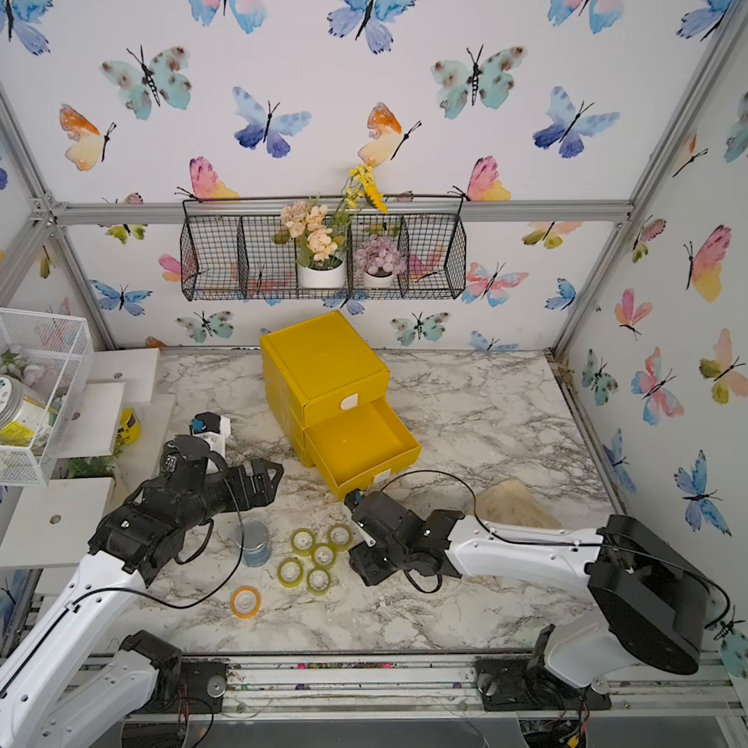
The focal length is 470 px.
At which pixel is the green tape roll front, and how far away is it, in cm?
(318, 580), 86.4 cm
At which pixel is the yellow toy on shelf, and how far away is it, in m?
(130, 430), 1.002 m
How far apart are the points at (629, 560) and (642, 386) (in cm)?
61.6
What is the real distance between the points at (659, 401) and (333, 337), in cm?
64.7
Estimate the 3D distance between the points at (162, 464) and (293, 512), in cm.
45.0
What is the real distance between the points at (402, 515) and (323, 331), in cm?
43.3
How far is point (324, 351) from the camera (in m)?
0.93
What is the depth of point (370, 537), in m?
0.78
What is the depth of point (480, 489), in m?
0.99
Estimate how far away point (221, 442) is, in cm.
68.3
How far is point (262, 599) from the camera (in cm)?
84.4
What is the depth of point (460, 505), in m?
0.96
